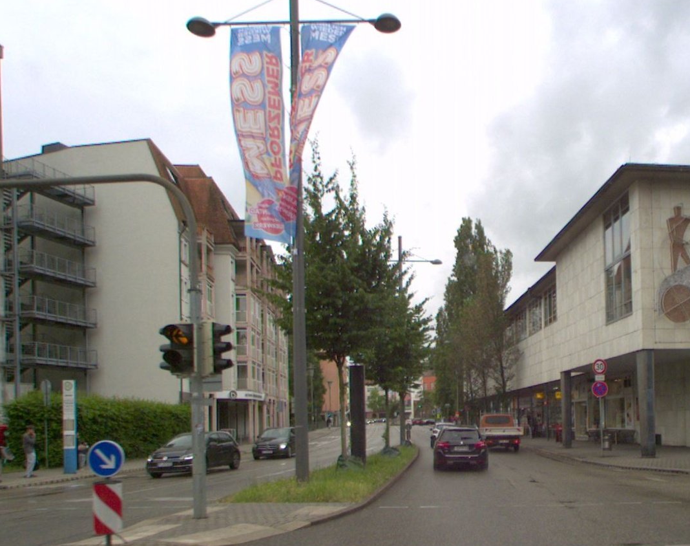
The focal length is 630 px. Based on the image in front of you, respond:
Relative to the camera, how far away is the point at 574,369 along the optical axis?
1115 inches

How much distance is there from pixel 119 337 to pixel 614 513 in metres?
44.2

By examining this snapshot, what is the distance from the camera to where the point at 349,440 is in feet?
54.8

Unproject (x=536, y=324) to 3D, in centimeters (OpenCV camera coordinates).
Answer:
(1326, 324, 4198)

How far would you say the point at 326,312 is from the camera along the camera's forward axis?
16.7 metres

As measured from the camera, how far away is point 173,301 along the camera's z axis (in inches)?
1874

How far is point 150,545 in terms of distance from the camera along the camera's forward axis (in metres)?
7.74

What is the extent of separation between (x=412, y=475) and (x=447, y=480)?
232 centimetres

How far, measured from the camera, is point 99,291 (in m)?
49.8

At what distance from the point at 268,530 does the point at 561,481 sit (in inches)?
363

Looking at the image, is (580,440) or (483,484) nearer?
(483,484)

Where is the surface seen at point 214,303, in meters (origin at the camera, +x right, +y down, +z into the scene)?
(-9.83, 2.59, 53.21)

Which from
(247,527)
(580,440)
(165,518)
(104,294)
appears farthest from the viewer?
(104,294)

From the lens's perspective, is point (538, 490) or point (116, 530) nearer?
point (116, 530)

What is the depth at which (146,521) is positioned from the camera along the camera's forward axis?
10034mm

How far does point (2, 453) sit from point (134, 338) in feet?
88.0

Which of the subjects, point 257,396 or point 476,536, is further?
point 257,396

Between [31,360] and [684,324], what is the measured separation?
127 feet

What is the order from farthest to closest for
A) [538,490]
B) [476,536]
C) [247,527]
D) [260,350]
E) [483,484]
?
1. [260,350]
2. [483,484]
3. [538,490]
4. [247,527]
5. [476,536]

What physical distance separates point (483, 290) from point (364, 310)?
31962 millimetres

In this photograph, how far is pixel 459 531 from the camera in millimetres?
8092

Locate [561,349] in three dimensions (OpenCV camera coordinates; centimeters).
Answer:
(1097, 359, 3031)

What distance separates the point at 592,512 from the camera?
30.7 ft
